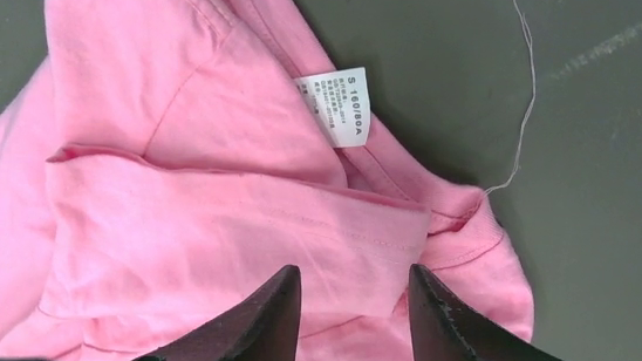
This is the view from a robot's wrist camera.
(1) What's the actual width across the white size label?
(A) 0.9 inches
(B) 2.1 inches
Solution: A
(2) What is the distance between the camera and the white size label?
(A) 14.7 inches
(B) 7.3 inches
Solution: B
